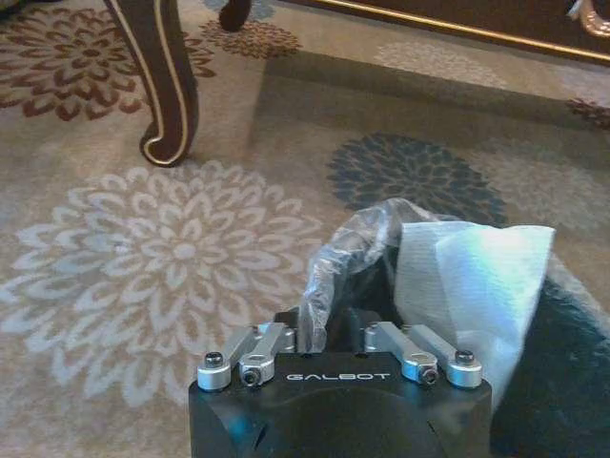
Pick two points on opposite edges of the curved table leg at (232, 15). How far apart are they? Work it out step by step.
Physical span ≈ 8.4 cm
Opposite edges: (219, 15), (247, 15)
Span in the image = 247 - 219 = 28 px
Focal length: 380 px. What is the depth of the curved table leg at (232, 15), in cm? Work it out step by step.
Distance from the camera = focal length × physical span / span in the image = 380 × 8.4 / 28 = 114.0 cm
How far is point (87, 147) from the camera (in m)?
0.69
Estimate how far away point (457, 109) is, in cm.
106.4
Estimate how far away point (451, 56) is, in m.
1.35
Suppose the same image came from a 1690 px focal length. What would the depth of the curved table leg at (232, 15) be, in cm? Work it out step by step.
Distance from the camera = focal length × physical span / span in the image = 1690 × 8.4 / 28 = 507.0 cm
